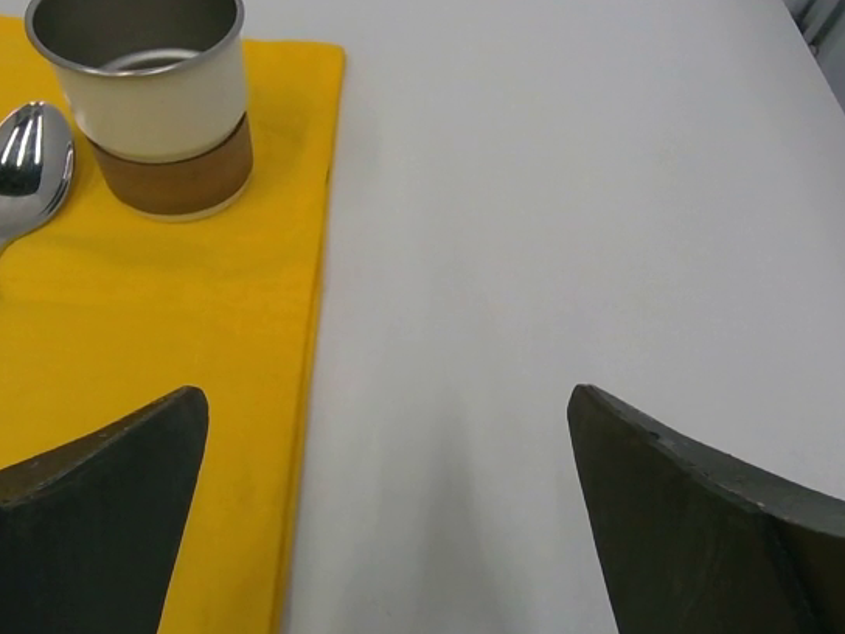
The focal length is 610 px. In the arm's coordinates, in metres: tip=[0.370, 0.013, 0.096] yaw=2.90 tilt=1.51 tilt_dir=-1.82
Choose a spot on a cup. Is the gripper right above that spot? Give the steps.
Cup: pixel (135, 34)
Going straight down, the gripper lands at: (373, 514)
Offset right in the picture ≈ -0.109 m
Offset up in the picture ≈ 0.181 m
Picture right, in the arm's axes = (cos(yaw), sin(yaw)) = (cos(2.90), sin(2.90)) = (-0.971, 0.239)
Picture up, in the arm's axes = (-sin(yaw), cos(yaw)) = (-0.239, -0.971)
Move = offset right × picture right + offset up × picture up = -0.109 × (-0.971, 0.239) + 0.181 × (-0.239, -0.971) = (0.063, -0.202) m
Target = tip + move = (0.370, 0.013) + (0.063, -0.202) = (0.433, -0.189) m
Distance to move = √(0.063² + (-0.202)²) = 0.212 m
Lined up (within 0.02 m)? 0.212 ≥ 0.02, so no
